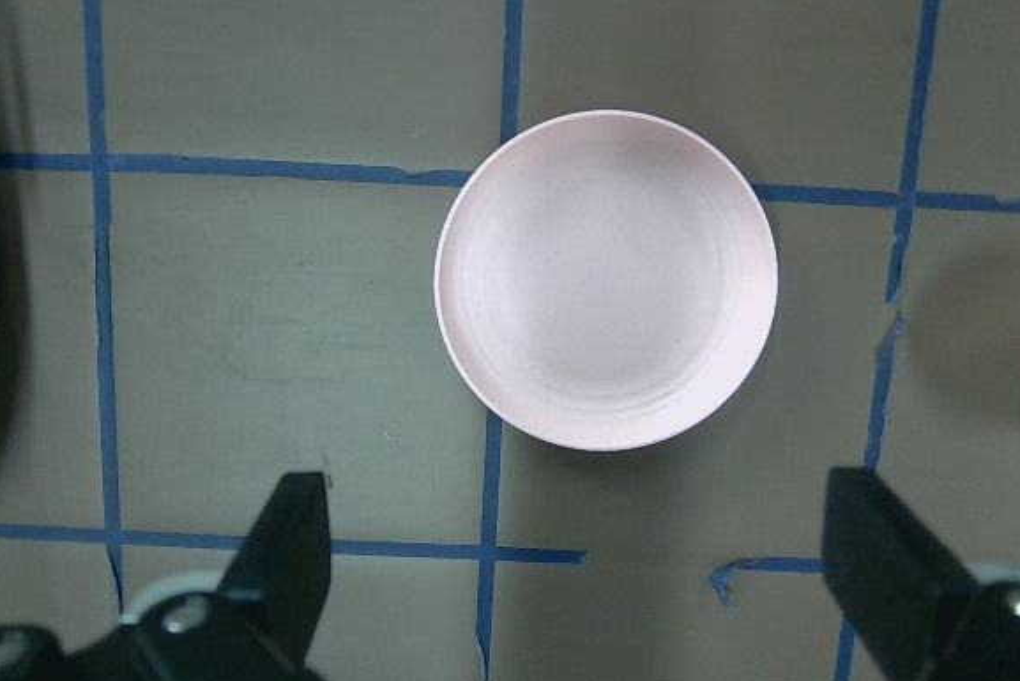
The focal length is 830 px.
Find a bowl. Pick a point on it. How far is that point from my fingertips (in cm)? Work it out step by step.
Where the fingertips would meet: pixel (574, 491), depth ≈ 15.9 cm
Bowl: pixel (608, 275), depth ≈ 49.8 cm
Forward = object depth − fingertip depth = 49.8 − 15.9 = 33.9 cm
Right of the fingertips ≈ 4.5 cm
Down from the fingertips ≈ -4.8 cm
Straight-line distance = √(forward² + right² + down²) = √(33.9² + 4.5² + (-4.8)²) = 34.5 cm
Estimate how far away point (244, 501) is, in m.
0.52
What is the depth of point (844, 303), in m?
0.51
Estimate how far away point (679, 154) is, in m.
0.47
